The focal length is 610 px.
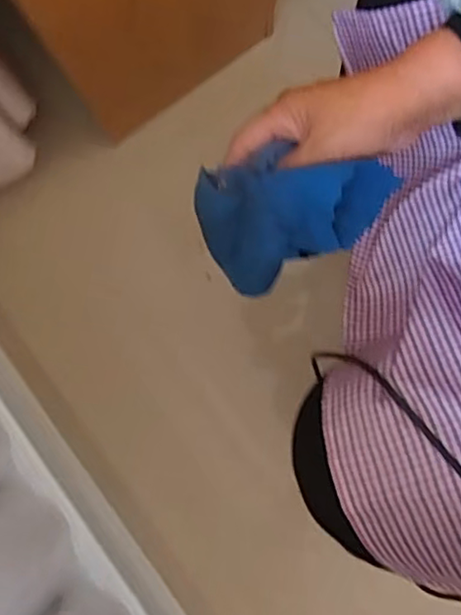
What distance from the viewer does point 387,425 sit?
1.415 feet

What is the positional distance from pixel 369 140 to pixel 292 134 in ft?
0.173

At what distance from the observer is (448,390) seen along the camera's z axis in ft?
1.395

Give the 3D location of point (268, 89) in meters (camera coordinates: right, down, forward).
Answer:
(0.063, -0.352, 0.921)

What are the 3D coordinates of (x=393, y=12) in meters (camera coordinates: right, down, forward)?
(0.122, -0.220, 0.412)

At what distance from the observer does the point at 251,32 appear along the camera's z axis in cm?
83.9

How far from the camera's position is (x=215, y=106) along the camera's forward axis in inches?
36.24

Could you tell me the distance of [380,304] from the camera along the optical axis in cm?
53.1

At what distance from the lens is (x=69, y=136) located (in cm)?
88.1

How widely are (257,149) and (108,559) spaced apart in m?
0.344

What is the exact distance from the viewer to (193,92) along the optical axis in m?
0.901

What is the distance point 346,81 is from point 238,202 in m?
0.104

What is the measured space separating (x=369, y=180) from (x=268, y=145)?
71 mm

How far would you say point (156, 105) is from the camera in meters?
0.897

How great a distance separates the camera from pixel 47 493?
1.757 ft

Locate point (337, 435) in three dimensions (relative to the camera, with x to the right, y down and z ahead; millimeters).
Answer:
(79, 84, 446)
